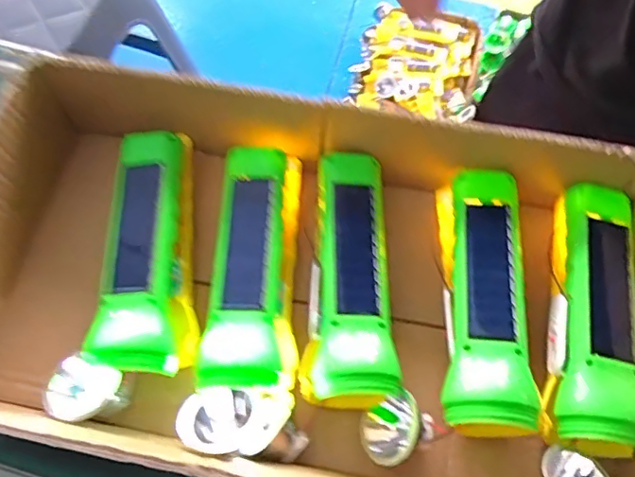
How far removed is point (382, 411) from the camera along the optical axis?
1.085 feet

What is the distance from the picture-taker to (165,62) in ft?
3.923

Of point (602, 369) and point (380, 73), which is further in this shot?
point (380, 73)

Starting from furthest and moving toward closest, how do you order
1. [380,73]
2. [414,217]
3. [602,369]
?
[380,73]
[414,217]
[602,369]

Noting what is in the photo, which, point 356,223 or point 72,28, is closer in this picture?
point 356,223

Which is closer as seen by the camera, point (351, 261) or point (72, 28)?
point (351, 261)

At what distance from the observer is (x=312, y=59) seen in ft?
5.134

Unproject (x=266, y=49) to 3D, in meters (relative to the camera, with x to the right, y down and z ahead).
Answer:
(-0.143, -0.532, 1.565)

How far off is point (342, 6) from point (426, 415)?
139.6cm

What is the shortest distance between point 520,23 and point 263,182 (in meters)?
1.191

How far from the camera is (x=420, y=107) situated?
1202 mm

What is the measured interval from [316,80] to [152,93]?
4.070 ft

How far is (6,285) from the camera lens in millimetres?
367

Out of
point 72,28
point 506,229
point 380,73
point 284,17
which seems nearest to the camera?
point 506,229

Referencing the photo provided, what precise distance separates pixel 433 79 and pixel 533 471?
106.6 centimetres

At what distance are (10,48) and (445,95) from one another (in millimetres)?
1002

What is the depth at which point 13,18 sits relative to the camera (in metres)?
0.777

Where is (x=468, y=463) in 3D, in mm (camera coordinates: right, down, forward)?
(91, 136, 335)

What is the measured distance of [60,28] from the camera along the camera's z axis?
0.810m

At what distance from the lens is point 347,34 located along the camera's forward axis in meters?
1.533

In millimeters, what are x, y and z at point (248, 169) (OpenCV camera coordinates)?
(-47, -46, 372)

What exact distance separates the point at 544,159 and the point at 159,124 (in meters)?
0.269

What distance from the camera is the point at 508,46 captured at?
4.255 ft
